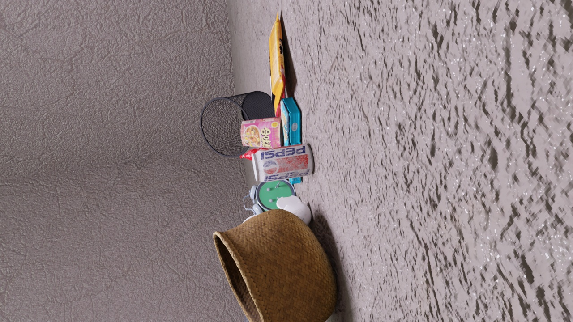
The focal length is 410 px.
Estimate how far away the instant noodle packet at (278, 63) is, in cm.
110.1
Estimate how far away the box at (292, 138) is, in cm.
110.0
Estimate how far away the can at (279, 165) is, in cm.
97.8
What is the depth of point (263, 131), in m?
1.087
